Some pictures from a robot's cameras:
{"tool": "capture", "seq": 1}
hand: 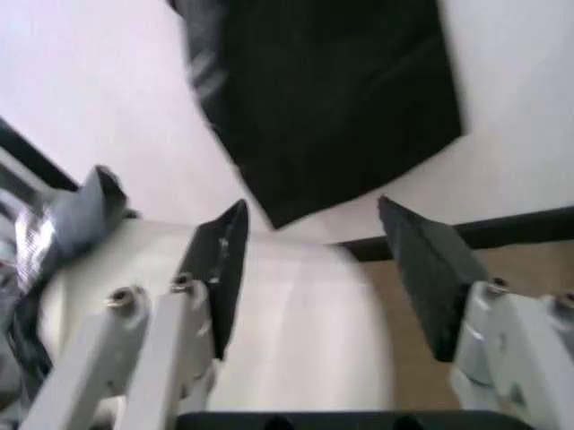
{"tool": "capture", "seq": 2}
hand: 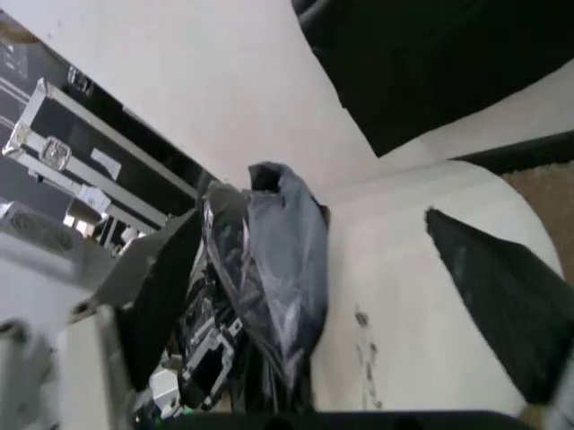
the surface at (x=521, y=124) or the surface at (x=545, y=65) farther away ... the surface at (x=521, y=124)
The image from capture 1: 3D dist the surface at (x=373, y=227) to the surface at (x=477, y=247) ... 0.18 m
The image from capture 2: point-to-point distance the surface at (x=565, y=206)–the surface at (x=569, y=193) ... 0.02 m
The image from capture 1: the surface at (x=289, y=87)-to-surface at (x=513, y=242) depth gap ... 0.13 m
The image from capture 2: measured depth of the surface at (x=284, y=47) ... 0.51 m
